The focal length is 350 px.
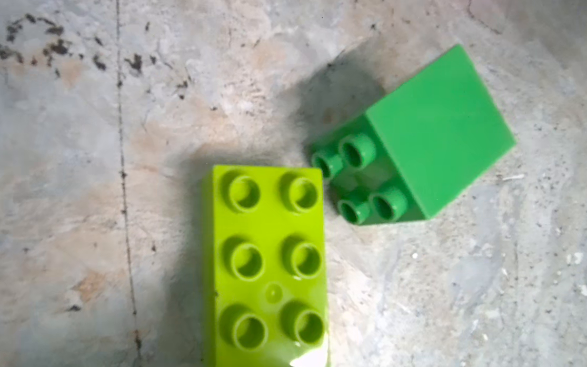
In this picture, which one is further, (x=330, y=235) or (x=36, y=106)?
(x=330, y=235)

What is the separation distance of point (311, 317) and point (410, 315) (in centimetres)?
5.2

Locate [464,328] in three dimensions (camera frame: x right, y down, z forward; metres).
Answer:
(0.059, 0.049, 0.140)

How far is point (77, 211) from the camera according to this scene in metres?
0.09

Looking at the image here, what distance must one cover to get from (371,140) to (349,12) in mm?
60

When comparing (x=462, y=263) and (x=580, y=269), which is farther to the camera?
(x=580, y=269)

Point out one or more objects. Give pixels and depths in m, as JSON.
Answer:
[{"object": "lime oblong lego brick", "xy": [267, 299], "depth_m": 0.093}, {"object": "green square brick", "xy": [421, 142], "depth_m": 0.105}]

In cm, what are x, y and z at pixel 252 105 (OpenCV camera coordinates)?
(-1.4, -2.4, 11.8)

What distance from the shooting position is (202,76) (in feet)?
0.37

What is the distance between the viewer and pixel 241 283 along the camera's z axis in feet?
0.30

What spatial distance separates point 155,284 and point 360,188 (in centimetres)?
6.8

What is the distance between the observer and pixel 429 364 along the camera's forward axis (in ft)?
0.43

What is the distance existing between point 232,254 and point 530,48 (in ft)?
0.51

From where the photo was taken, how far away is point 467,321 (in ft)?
0.46

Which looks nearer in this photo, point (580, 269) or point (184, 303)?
point (184, 303)

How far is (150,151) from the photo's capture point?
0.10 meters

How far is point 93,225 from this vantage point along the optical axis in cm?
9.2

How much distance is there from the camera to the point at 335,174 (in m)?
0.12
